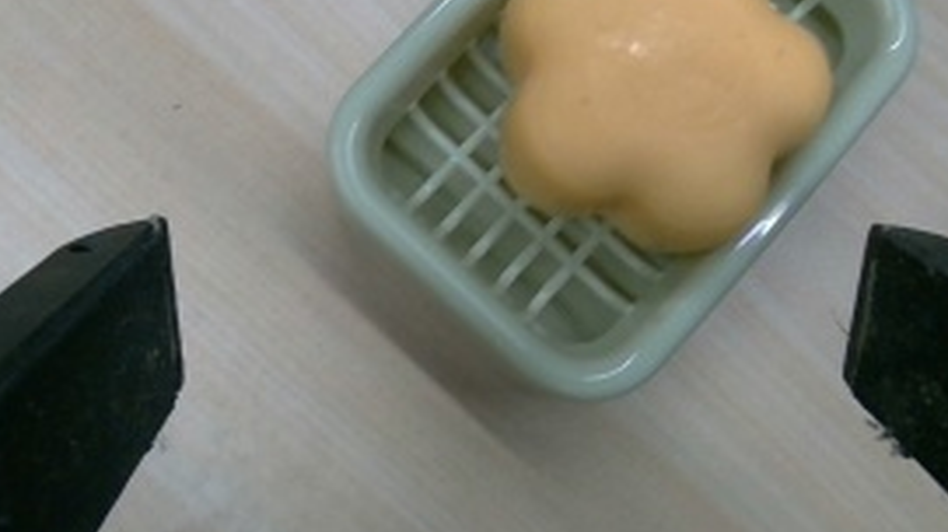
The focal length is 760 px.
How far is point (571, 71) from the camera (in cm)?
14.0
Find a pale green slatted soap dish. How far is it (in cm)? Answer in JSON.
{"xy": [585, 306], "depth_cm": 17.4}
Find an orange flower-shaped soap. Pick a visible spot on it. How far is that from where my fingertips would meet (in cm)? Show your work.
Where the fingertips would meet: at (506, 250), depth ≈ 11.2 cm
Orange flower-shaped soap: at (673, 78), depth ≈ 14.0 cm
Forward = object depth - fingertip depth = 14.0 - 11.2 = 2.8 cm
Right of the fingertips ≈ 3.3 cm
Down from the fingertips ≈ -3.0 cm
Distance = sqrt(forward^2 + right^2 + down^2) = sqrt(2.8^2 + 3.3^2 + (-3.0)^2) = 5.3 cm
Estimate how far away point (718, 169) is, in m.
0.140
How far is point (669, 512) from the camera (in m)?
0.181
